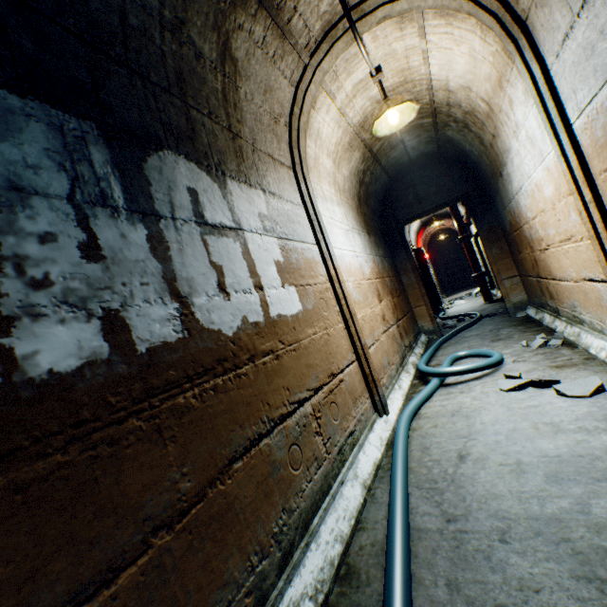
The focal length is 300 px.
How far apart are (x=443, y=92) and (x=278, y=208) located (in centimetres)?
260

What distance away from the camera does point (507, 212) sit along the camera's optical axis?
3.99 metres

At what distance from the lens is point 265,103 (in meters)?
2.20

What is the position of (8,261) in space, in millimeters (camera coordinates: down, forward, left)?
(-101, 729, 709)

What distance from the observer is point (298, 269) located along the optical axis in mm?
2061

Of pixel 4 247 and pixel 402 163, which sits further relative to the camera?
pixel 402 163

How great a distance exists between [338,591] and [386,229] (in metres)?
5.35

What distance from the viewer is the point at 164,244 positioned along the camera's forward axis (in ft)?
3.77

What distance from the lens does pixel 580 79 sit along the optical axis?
4.91ft

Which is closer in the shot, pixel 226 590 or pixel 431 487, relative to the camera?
pixel 226 590

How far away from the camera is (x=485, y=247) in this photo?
16.4ft

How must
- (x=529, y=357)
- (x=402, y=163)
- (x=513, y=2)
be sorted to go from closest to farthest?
(x=513, y=2)
(x=529, y=357)
(x=402, y=163)

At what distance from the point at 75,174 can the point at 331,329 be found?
1670 mm

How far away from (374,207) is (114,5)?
4.44 metres

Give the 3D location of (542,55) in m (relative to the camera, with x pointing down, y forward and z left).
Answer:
(-1.44, 1.76, -1.38)

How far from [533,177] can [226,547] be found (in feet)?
11.0

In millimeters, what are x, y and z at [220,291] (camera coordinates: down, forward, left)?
(-52, 1331, 364)

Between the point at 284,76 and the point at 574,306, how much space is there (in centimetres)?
322

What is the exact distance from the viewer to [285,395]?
4.91 ft

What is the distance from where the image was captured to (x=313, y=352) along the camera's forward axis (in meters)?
1.87

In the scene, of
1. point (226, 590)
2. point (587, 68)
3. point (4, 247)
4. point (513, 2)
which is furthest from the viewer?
point (513, 2)

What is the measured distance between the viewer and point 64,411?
728 mm

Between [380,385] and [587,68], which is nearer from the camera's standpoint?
[587,68]
